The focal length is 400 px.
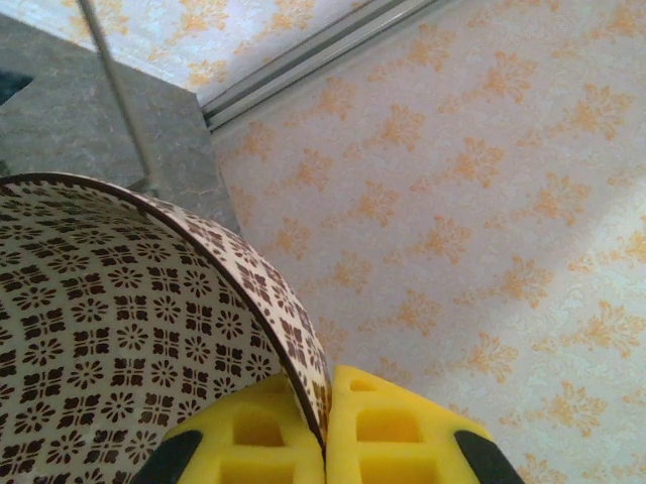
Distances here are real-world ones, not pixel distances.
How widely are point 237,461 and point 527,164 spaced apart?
44.3cm

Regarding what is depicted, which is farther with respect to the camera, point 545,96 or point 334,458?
point 545,96

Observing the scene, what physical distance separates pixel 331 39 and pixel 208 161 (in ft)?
0.676

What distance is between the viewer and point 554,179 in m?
0.412

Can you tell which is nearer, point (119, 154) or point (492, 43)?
point (119, 154)

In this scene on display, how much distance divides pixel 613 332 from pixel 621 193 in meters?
0.142

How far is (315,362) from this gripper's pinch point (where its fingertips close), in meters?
0.023

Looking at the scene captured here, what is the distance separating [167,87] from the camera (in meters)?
0.455

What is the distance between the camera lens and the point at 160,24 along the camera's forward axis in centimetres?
37.5

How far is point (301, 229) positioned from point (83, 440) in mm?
412

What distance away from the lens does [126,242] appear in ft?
0.362

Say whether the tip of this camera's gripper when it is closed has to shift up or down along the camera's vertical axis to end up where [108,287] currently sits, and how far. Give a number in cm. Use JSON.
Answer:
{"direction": "up", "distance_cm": 2.0}

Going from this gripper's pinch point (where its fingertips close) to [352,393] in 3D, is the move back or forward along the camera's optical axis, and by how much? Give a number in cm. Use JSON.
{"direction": "back", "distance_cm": 1.7}

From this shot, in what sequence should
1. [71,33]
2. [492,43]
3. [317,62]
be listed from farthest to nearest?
[317,62] > [492,43] > [71,33]

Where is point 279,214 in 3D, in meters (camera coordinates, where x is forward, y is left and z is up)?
(0.537, 0.065, 0.033)

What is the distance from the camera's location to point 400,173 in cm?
47.2

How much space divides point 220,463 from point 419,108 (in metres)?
0.460

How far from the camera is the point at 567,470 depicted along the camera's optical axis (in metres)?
0.423

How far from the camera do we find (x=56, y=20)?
32.8cm

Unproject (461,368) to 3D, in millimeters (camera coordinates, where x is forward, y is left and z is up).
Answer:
(459, -157, -152)

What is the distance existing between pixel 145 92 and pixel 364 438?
446 mm

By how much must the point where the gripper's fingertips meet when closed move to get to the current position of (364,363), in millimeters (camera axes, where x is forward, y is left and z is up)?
(409, -48, -124)

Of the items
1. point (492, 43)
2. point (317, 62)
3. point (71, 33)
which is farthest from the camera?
point (317, 62)

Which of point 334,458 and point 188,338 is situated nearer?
point 334,458

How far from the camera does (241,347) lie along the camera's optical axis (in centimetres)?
12.1

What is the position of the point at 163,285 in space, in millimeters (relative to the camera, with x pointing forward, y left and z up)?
(122, 51, -15)

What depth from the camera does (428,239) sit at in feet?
1.524
